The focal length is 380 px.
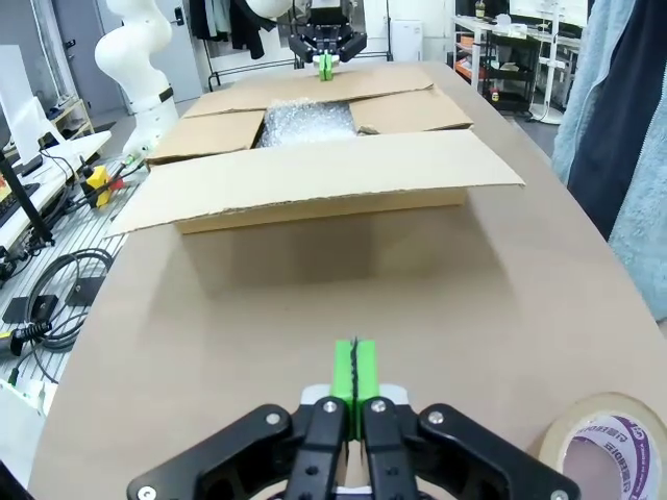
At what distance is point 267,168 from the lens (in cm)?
31.3

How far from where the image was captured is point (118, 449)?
0.240m

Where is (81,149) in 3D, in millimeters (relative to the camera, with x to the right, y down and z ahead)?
(-820, -357, 978)

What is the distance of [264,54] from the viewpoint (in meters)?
3.663

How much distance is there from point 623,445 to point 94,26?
5.031 metres

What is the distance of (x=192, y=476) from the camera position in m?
0.074

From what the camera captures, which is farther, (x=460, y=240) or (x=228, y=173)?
(x=460, y=240)

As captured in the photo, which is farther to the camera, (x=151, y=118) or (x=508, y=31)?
(x=508, y=31)

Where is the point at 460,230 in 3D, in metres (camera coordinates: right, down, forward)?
(0.138, -0.031, 0.392)

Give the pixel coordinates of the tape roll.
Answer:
(610, 448)

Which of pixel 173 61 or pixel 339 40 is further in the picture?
pixel 173 61

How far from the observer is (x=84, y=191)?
0.772 m

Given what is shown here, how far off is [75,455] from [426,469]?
303 millimetres

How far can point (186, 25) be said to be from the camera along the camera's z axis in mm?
3108

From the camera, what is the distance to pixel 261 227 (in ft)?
1.416

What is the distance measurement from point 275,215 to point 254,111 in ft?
0.467

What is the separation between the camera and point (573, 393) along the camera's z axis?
0.240 m

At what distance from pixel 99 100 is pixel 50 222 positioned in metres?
4.263
